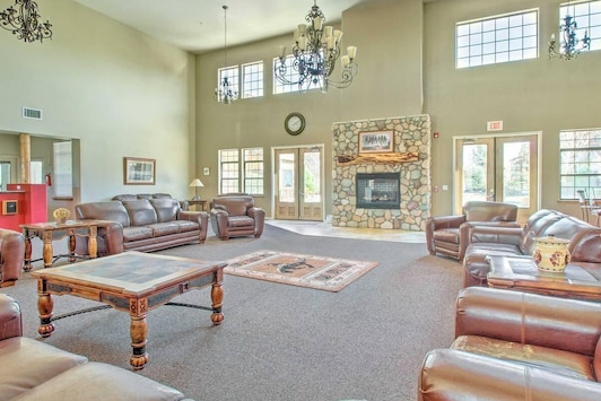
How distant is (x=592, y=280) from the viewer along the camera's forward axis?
82.0 inches

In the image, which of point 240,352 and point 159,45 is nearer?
point 240,352

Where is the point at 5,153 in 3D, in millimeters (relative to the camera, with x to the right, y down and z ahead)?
(-8609, -1388, 10059)

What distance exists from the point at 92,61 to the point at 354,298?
8907 mm

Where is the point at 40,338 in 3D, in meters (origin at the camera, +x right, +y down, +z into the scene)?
(-1.98, 1.04, 2.65)

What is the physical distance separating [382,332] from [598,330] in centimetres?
154

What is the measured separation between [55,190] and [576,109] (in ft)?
41.9

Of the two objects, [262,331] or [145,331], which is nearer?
[145,331]

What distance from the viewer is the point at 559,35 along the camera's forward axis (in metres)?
7.38

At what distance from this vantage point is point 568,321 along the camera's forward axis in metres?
1.55

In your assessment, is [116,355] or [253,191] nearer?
[116,355]

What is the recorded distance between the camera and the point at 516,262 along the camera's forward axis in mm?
2523

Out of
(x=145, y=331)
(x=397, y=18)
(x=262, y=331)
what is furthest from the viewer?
(x=397, y=18)

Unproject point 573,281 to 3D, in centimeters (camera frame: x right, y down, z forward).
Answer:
(158, 47, 205)

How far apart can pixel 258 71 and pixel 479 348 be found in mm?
10809

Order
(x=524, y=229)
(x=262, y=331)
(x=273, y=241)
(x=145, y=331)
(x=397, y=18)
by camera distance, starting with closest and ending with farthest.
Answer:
(x=145, y=331)
(x=262, y=331)
(x=524, y=229)
(x=273, y=241)
(x=397, y=18)

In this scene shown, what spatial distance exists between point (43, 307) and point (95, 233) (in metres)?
2.47

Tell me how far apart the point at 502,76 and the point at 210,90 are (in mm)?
8491

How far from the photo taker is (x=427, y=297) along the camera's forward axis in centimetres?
365

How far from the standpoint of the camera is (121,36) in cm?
934

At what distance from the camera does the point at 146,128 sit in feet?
33.2

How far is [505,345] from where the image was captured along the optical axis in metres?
1.58

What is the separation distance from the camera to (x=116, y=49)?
364 inches
